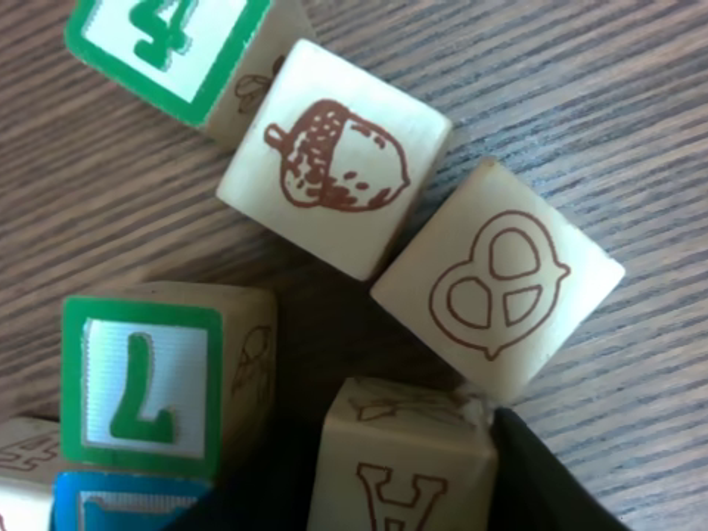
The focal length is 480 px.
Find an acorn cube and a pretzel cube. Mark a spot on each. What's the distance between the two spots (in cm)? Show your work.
Acorn cube: pixel (334, 155), depth ≈ 7.8 cm
Pretzel cube: pixel (494, 280), depth ≈ 7.6 cm
Offset across the image ≈ 3.3 cm
Depth offset = 7.8 - 7.6 = 0.2 cm
Distance = √(offset across the image² + depth offset²) = √(3.3² + 0.2²) = 3.3 cm
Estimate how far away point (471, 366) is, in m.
0.077
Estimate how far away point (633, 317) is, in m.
0.104
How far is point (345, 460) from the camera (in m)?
0.078
